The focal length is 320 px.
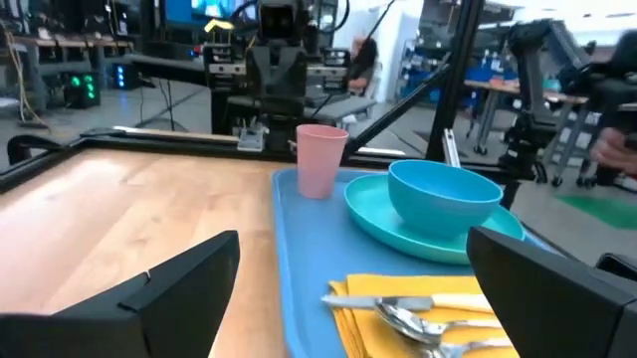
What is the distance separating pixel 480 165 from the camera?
822 millimetres

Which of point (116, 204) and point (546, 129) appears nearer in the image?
point (116, 204)

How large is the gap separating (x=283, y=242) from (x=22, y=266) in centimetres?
25.6

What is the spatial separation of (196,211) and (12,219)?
20.7cm

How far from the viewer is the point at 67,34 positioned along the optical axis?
11.936 feet

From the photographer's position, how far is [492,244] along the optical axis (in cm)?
9.3

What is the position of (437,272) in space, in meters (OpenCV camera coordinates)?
(0.139, 0.108, 0.382)

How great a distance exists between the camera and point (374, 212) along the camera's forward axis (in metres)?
0.507

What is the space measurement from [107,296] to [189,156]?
0.640 metres

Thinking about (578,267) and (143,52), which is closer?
(578,267)

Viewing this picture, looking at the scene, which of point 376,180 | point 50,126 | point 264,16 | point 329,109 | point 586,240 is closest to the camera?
point 264,16

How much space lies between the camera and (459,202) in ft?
1.290

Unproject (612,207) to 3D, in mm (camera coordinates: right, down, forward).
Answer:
(3158, 266, 3448)

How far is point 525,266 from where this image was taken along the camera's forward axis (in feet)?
0.263

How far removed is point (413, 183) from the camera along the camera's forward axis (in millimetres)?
525

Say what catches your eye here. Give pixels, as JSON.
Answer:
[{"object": "blue bowl", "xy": [444, 194]}]

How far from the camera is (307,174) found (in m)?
0.522

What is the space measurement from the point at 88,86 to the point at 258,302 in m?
4.722
